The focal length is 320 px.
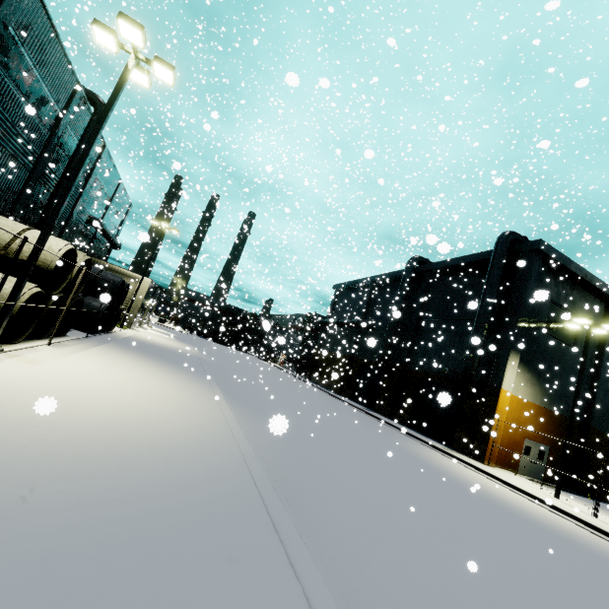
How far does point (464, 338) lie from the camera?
25.7 m

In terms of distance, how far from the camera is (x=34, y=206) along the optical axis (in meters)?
22.4

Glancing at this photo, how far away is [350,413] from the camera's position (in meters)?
25.0

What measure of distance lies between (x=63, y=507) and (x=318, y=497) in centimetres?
486

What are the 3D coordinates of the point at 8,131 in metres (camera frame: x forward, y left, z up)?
(17.27, 16.25, 9.47)

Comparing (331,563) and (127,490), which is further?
(331,563)

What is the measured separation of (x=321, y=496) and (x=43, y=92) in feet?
86.2

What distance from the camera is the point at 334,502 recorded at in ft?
22.2

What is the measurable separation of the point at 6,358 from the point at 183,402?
4.71 meters

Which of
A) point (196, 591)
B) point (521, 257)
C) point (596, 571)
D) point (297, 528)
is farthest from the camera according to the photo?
point (521, 257)

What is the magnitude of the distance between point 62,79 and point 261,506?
89.3 feet

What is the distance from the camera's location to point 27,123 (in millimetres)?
18425

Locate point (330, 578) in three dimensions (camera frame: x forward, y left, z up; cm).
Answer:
(405, -34, -357)

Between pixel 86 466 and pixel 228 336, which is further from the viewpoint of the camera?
pixel 228 336

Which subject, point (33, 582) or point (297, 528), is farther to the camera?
point (297, 528)

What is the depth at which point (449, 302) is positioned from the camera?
28618mm

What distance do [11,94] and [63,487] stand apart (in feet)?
72.7

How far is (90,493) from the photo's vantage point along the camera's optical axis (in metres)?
3.75

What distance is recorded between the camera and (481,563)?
632cm

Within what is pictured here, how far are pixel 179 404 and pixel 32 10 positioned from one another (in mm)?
21167

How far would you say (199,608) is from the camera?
2.73 m

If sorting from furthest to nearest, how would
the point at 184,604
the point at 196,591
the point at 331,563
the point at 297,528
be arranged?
the point at 297,528
the point at 331,563
the point at 196,591
the point at 184,604

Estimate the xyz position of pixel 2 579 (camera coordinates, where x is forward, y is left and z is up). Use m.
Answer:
(2.38, 2.33, -2.13)
